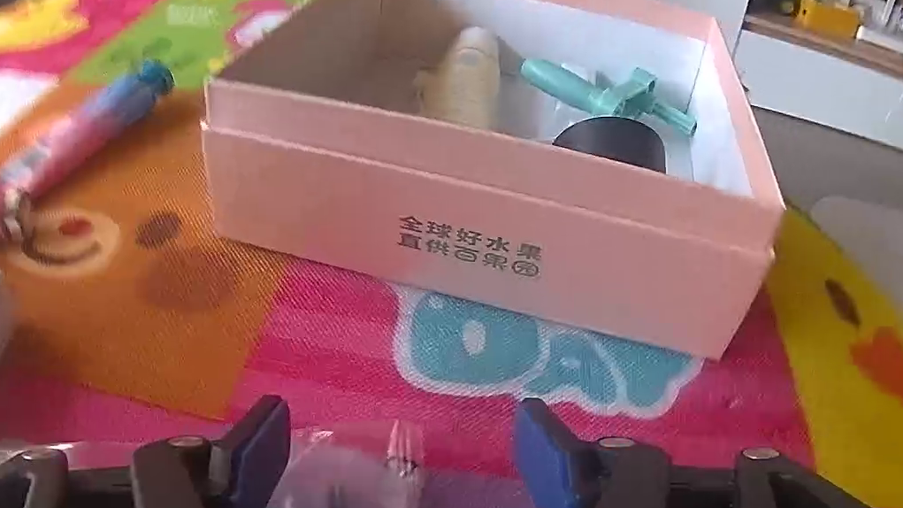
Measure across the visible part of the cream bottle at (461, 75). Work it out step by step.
Actual size ≈ 3.6 cm
Edges: (433, 72), (501, 81)
Apparent size = √((501 - 433)² + (81 - 72)²) = 69 px
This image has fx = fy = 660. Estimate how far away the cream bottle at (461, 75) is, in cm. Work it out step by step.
Distance = focal length · actual size / apparent size = 660 · 3.6 / 69 = 34.4 cm
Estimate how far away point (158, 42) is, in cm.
41.2
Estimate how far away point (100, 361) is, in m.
0.211
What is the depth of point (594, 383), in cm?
21.9
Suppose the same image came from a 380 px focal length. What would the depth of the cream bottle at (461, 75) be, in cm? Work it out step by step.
Distance = focal length · actual size / apparent size = 380 · 3.6 / 69 = 19.8 cm
